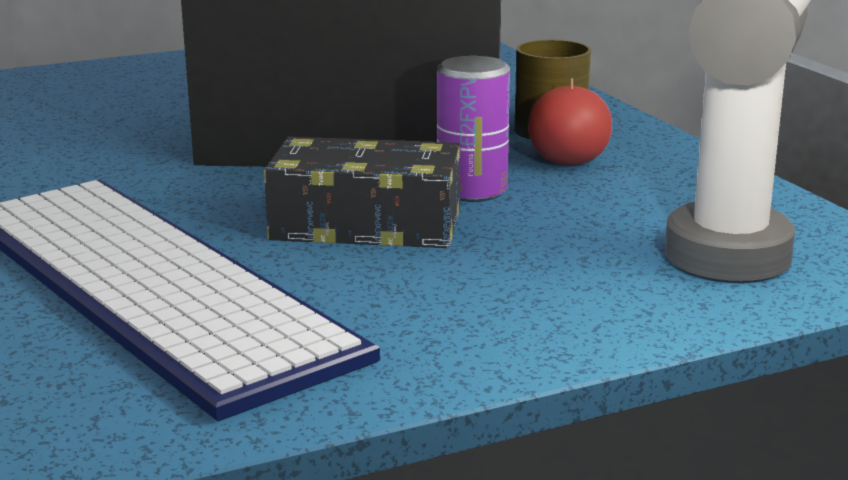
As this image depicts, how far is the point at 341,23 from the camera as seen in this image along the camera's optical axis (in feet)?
3.997

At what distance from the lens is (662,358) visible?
2.972 feet

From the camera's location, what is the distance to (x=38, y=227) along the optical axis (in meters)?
1.090

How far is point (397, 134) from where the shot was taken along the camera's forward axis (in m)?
1.257

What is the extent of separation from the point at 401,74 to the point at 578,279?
31.4 centimetres

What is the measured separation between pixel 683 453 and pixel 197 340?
1.789 metres

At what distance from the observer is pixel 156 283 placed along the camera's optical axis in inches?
38.77

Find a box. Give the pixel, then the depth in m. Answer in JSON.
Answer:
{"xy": [363, 192], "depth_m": 1.077}

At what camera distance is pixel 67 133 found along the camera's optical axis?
137.9cm

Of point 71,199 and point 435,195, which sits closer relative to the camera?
point 435,195

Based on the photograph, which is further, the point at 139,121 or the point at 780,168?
the point at 780,168

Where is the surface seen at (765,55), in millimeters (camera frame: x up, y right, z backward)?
(135, 251, -951)

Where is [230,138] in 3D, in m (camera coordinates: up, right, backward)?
(0.099, -0.190, -1.270)

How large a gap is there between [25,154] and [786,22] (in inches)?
30.34

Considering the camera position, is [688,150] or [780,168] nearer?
[688,150]

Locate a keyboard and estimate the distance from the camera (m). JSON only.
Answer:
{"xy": [177, 299], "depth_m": 0.958}

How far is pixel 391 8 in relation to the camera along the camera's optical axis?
1210 millimetres

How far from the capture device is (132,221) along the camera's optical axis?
1.101m

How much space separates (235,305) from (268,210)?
0.163 meters
